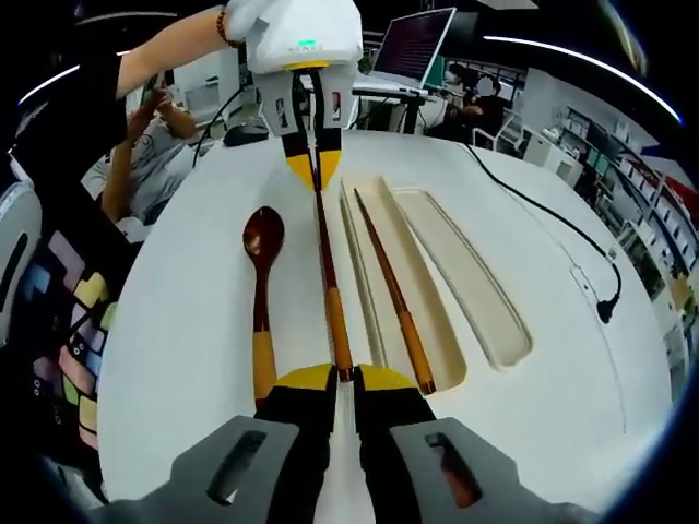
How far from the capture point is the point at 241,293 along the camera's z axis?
16.8 centimetres

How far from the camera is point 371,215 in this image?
0.791ft

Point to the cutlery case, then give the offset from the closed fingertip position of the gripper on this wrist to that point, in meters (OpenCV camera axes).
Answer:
[382,197], offset (0.031, -0.132, 0.135)

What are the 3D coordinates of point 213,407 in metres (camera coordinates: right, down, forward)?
(-0.086, 0.094, 0.107)

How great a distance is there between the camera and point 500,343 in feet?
0.495

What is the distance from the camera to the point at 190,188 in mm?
271

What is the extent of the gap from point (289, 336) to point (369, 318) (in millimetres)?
58

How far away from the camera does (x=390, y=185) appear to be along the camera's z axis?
29.5 cm

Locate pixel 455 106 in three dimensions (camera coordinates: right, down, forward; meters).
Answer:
(0.956, -1.367, 1.521)

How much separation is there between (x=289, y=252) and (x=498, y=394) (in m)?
0.210

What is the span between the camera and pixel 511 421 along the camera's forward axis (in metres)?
0.106

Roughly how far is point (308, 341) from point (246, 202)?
18.4cm

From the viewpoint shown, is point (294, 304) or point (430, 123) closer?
point (294, 304)

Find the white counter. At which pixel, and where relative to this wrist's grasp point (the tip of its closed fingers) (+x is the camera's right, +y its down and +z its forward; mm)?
(186,328), offset (-135, -4, 13)

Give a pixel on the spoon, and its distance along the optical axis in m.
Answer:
[261,295], 0.160 m

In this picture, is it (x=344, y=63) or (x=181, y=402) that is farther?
(x=344, y=63)

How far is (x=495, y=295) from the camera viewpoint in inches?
7.23

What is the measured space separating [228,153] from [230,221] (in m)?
0.223

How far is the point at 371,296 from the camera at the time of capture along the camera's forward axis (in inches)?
6.91

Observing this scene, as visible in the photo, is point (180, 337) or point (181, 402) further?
point (180, 337)
